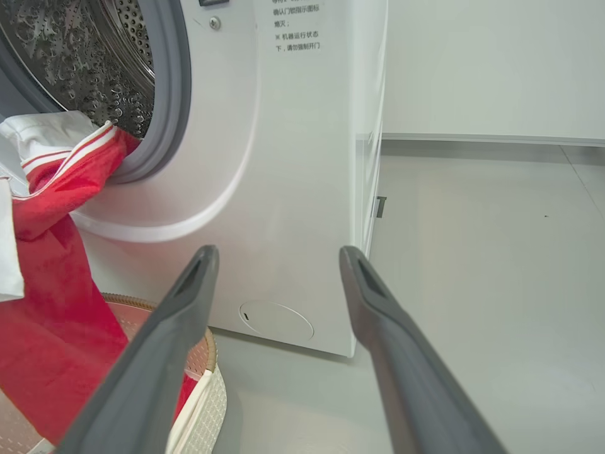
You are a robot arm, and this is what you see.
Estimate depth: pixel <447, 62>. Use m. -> Around 0.757 m.
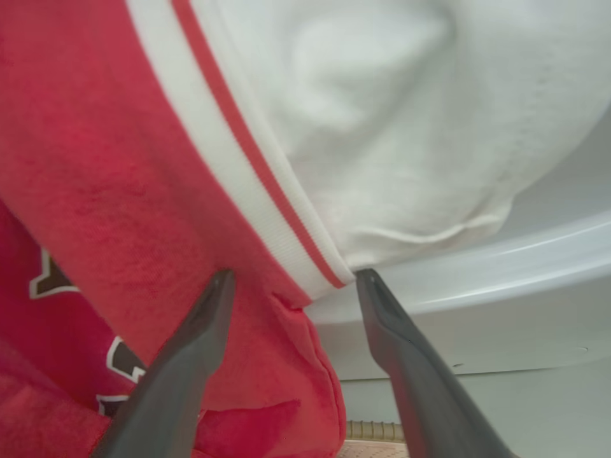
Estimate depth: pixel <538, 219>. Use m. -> Around 0.107 m.
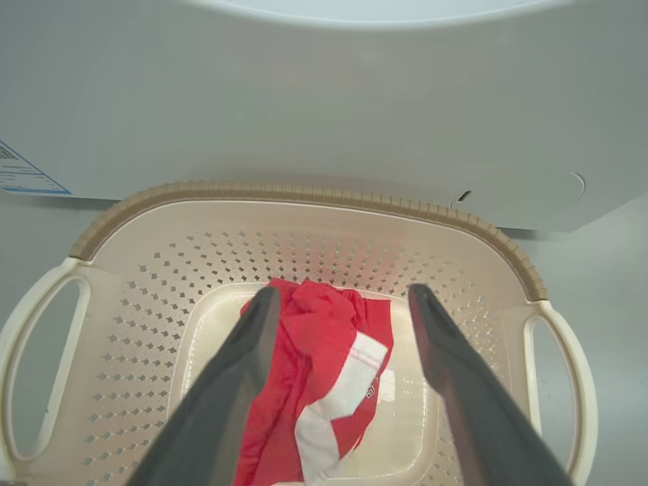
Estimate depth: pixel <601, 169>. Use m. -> Around 0.235 m.
